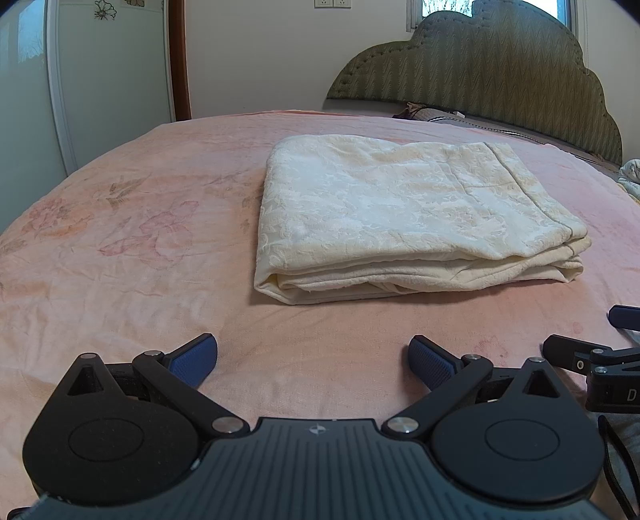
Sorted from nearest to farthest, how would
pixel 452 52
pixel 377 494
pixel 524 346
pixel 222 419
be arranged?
pixel 377 494, pixel 222 419, pixel 524 346, pixel 452 52

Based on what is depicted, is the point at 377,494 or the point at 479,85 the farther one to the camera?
the point at 479,85

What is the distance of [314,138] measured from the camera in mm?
294

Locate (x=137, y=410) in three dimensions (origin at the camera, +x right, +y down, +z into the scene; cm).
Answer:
(-4.4, 3.5, 5.8)

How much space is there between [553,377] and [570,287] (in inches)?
7.01

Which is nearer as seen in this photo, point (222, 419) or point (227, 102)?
point (222, 419)

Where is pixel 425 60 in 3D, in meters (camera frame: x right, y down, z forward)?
(0.505, -0.971, 1.074)

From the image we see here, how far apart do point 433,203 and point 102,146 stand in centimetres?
107.1

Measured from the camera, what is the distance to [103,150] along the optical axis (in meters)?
0.785

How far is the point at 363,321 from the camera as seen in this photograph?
161 mm

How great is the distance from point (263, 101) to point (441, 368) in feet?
4.878

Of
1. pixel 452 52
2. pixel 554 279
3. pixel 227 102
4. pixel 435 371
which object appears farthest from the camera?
pixel 227 102

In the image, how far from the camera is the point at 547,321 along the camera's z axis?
6.21 inches

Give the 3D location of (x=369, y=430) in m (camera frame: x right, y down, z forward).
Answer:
(0.012, 0.036, 0.060)

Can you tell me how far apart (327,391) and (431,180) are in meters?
0.217

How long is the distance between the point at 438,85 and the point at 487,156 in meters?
1.204

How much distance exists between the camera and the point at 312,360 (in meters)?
0.141

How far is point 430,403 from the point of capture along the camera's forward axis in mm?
69

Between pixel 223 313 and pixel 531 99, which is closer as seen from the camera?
pixel 223 313

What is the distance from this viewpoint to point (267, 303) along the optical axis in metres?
0.169

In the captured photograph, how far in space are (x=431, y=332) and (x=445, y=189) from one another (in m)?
0.152

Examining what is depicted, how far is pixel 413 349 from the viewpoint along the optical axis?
132mm

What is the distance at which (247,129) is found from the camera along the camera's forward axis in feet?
1.640
